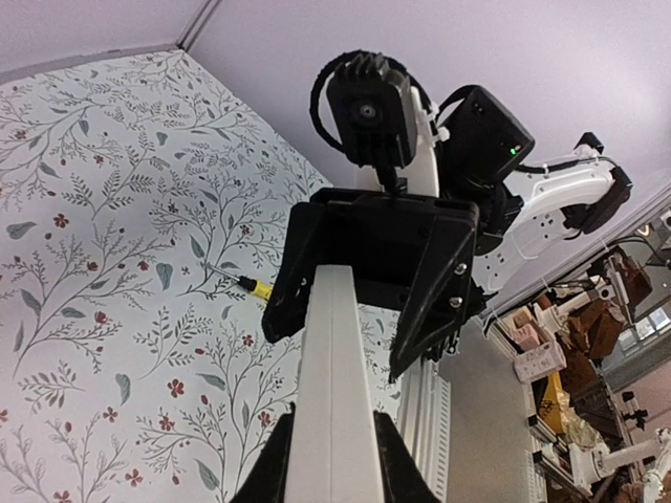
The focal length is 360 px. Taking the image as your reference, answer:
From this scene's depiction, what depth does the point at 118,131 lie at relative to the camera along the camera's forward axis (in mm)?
404

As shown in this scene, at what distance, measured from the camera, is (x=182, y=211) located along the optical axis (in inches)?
16.27

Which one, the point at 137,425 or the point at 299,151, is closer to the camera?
the point at 137,425

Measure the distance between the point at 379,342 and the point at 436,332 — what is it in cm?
37.3

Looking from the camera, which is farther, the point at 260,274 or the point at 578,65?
the point at 578,65

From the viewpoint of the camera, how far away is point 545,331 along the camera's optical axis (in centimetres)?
122.5

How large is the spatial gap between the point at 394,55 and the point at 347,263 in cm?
57.5

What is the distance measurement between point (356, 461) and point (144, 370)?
0.277m

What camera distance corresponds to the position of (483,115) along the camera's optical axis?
21.4 centimetres

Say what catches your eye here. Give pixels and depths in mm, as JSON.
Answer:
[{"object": "remote", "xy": [336, 367], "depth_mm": 100}]

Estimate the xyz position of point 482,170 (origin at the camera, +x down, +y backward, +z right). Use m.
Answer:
(-0.053, -0.232, 0.105)

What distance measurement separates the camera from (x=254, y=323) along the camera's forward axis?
395 millimetres

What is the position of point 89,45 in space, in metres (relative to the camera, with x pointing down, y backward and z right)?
(-0.336, -0.437, -0.405)

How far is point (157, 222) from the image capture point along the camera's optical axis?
377mm

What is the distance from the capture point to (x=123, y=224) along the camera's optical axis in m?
0.340

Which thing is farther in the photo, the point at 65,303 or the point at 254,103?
the point at 254,103

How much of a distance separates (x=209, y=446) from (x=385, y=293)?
0.214 m

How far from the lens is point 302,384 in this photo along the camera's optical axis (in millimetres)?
92
